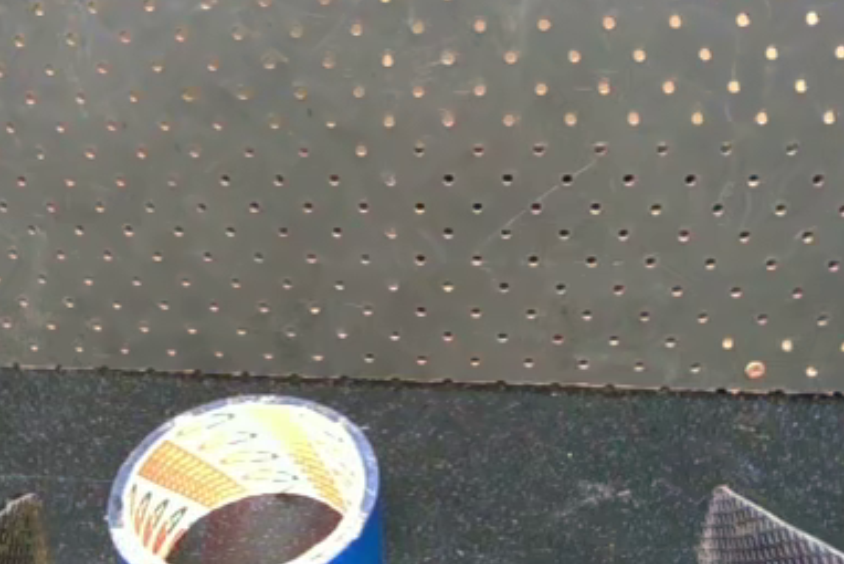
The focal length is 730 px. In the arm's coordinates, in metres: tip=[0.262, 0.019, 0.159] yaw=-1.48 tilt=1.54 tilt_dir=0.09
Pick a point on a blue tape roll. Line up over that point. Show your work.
Blue tape roll: pixel (250, 525)
Where the gripper would land: below the image
Error right in the image ≈ -0.060 m
Error up in the image ≈ 0.132 m
Image right, in the arm's axes = (cos(yaw), sin(yaw)) = (cos(-1.48), sin(-1.48)) = (0.091, -0.996)
Image up, in the arm's axes = (-sin(yaw), cos(yaw)) = (0.996, 0.091)
Move = error right * image right + error up * image up = -0.060 * (0.091, -0.996) + 0.132 * (0.996, 0.091) = (0.126, 0.072) m
Goal = tip + move = (0.262, 0.019) + (0.126, 0.072) = (0.388, 0.091) m
Distance to move = sqrt(0.126^2 + 0.072^2) = 0.145 m
Lined up to begin with (within 0.02 m)? 0.145 >= 0.02, so no
